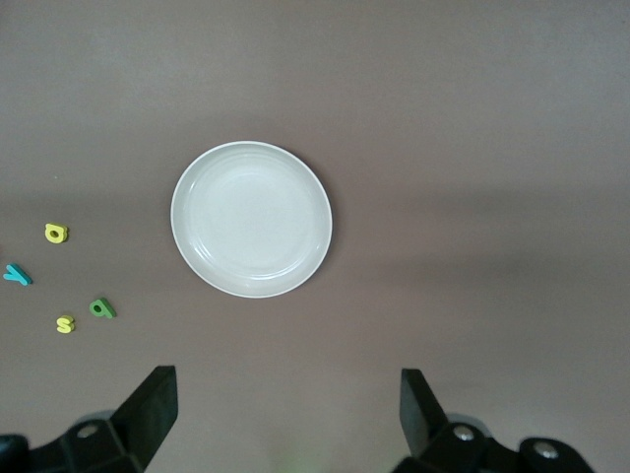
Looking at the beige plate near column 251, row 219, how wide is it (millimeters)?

around 199 millimeters

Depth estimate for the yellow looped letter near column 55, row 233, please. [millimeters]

around 507 millimeters

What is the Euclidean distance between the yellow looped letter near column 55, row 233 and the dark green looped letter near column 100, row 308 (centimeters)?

around 12.0 centimeters

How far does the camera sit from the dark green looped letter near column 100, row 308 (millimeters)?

around 536 millimeters

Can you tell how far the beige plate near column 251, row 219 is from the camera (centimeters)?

around 48.6 centimeters

